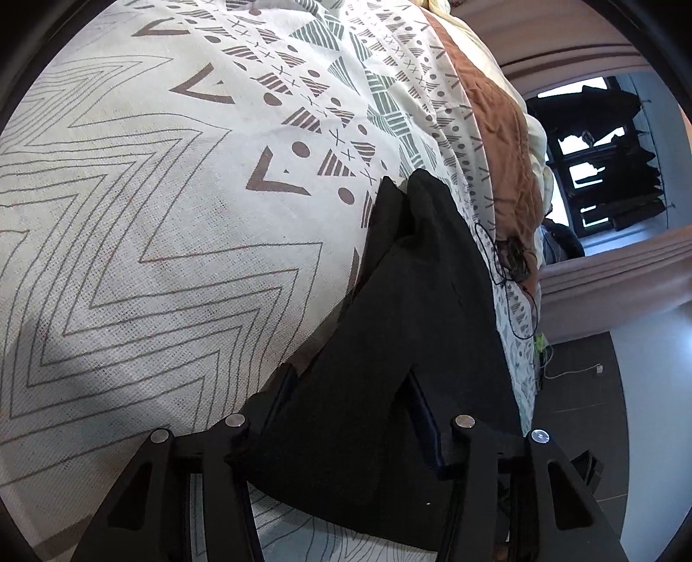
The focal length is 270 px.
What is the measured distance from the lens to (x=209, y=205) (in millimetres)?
93

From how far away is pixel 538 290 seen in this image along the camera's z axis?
3.578 ft

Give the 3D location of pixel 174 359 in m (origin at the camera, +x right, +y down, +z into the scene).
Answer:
(-0.056, 0.019, 0.072)

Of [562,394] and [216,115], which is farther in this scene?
[562,394]

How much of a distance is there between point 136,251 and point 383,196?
19.3cm

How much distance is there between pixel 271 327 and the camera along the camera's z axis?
0.347ft

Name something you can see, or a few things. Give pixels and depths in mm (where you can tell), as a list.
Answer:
- dark floor (584, 389)
- white bedspread (152, 195): 74 mm
- brown quilt (502, 143): 516 mm

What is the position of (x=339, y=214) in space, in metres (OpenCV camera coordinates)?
(-0.005, -0.054, 0.162)

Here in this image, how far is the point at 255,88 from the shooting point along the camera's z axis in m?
0.13

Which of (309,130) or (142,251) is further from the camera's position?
(309,130)

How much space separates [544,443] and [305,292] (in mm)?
115

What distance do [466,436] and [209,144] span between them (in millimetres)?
156

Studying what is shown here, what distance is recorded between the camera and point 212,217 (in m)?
0.09

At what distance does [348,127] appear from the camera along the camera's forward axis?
221 millimetres

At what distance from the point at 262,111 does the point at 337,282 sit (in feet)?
0.41

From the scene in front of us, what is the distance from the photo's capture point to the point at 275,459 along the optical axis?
6.8 centimetres

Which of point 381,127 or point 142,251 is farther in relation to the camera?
point 381,127

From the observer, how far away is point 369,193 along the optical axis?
20.7 centimetres
